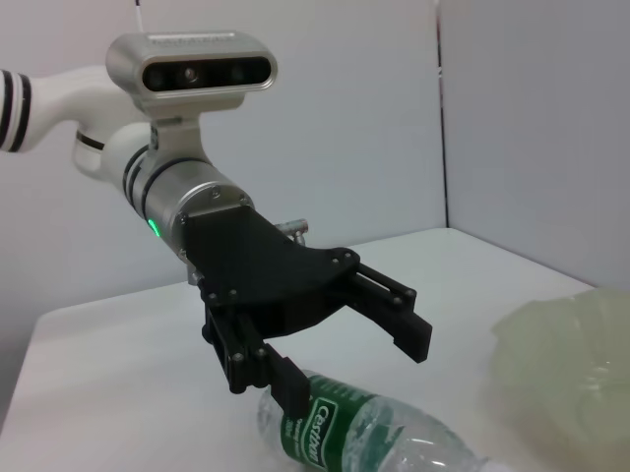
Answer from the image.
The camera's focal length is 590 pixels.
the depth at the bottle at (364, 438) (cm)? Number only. 36.3
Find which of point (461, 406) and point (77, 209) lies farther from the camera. point (77, 209)
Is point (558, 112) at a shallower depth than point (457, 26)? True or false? true
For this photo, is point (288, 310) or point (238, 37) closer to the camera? point (288, 310)
